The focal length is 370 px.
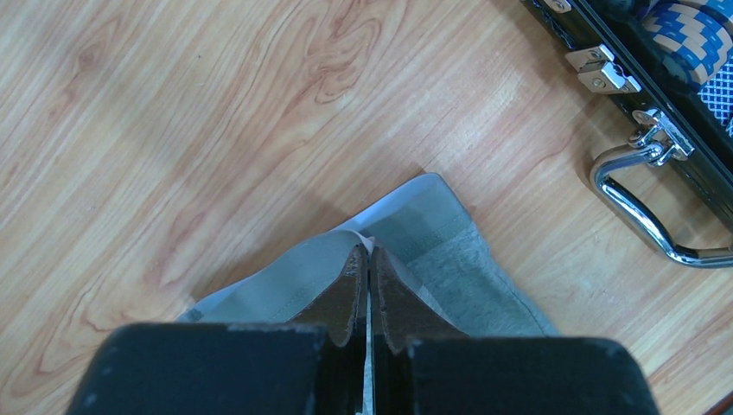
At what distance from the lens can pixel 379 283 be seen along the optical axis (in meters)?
0.10

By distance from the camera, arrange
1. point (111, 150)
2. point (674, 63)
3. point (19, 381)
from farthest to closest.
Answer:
point (19, 381) → point (111, 150) → point (674, 63)

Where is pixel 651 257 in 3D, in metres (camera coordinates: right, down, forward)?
(0.173, 0.029, 0.230)

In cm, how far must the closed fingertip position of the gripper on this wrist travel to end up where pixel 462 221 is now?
6.4

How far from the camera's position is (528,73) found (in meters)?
0.19

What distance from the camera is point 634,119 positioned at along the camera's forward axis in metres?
0.18

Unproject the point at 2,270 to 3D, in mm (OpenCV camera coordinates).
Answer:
(-182, 29, 182)

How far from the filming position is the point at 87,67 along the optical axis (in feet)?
0.53

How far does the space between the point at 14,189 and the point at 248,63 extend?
0.406 feet

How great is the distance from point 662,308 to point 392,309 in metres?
0.25

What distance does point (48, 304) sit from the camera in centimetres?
19.0

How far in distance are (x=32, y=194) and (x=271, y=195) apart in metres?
0.11

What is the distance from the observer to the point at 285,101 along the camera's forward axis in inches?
6.91

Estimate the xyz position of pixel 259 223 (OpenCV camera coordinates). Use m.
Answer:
(-0.058, 0.006, 0.192)

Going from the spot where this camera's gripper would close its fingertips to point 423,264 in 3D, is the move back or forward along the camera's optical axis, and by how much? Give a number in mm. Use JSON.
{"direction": "forward", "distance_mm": 51}

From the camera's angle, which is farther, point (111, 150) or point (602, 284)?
point (602, 284)

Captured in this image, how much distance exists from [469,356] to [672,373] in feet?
1.07

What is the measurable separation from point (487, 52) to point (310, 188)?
4.31 inches

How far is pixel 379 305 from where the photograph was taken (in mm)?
88

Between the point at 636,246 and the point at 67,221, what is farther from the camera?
the point at 636,246

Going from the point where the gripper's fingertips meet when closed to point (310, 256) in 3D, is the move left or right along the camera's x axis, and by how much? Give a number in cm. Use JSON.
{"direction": "left", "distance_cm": 3.1}

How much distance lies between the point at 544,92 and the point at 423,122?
6.4 centimetres

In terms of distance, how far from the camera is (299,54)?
0.17m

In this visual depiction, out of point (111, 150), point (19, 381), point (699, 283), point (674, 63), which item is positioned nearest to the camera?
point (674, 63)

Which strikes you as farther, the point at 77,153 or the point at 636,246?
the point at 636,246

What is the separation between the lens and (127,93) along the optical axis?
6.51 inches

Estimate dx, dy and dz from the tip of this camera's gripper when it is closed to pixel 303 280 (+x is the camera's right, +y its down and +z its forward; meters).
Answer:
(-0.034, 0.018, 0.044)
